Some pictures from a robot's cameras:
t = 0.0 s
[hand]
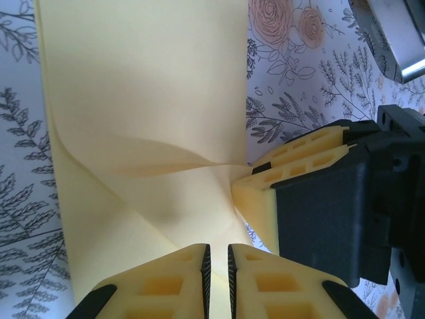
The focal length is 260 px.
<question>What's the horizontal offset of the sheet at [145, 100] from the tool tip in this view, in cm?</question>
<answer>3.2 cm to the left</answer>
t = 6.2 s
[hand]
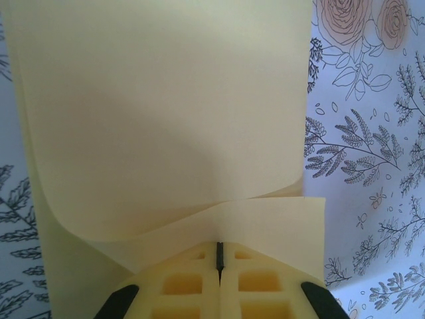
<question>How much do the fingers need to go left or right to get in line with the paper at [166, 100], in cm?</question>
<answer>1.6 cm to the left</answer>
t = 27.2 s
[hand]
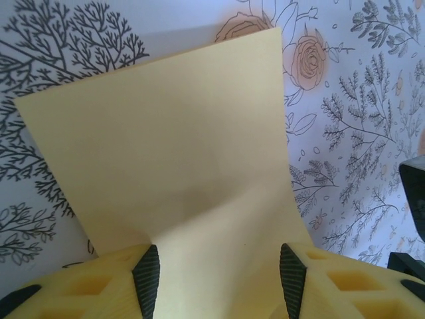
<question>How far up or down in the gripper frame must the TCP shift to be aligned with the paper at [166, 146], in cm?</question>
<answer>3.7 cm up</answer>
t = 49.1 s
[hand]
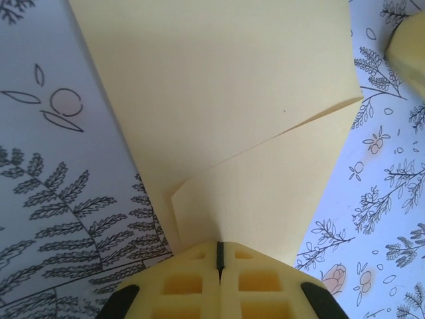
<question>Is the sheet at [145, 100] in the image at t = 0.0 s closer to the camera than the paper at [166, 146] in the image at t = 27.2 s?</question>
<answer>Nope</answer>
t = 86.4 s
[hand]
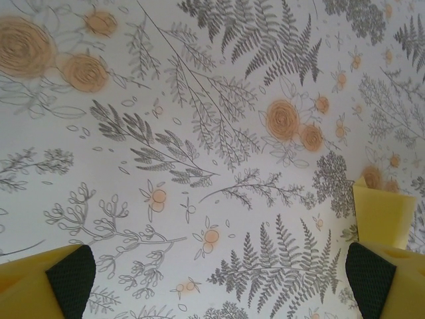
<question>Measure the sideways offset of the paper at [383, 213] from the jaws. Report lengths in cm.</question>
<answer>18.7 cm to the right</answer>
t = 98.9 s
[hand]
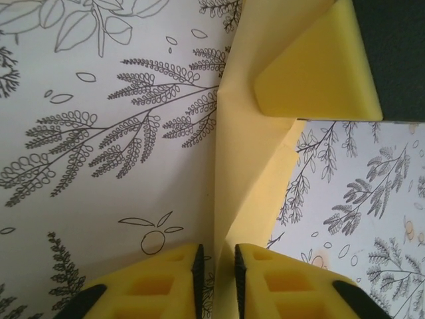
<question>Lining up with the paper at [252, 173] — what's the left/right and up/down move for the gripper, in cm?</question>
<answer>1.3 cm to the right and 2.2 cm up</answer>
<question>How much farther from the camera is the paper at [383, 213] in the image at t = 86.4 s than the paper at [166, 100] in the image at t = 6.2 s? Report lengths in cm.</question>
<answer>21.1 cm</answer>
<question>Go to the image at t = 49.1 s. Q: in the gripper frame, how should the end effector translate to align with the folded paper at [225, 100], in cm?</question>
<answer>0.2 cm to the right and 5.2 cm up</answer>
